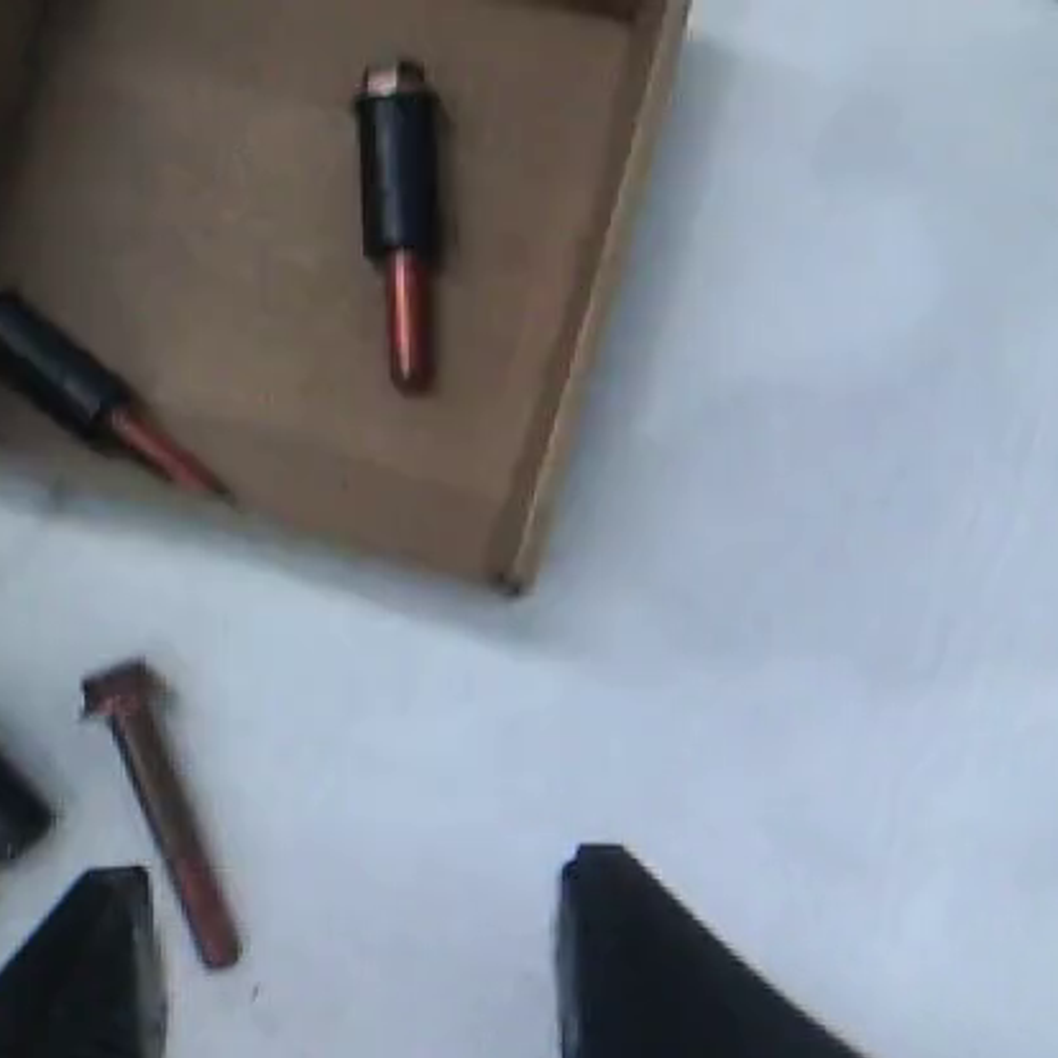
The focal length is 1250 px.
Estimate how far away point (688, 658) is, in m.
0.282
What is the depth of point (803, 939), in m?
0.276
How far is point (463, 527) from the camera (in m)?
0.289
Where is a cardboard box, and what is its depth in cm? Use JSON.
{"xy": [139, 164], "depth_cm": 29.3}
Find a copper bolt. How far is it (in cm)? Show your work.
Location: (121, 696)
Opposite edges: (110, 670), (242, 950)
Size in pixels = sqrt((242 - 110)^2 + (950 - 670)^2) = 310 px
Physical size ≈ 6.9 cm
Distance = focal length * physical size / size in pixels = 1250 * 6.9 / 310 = 27.8 cm
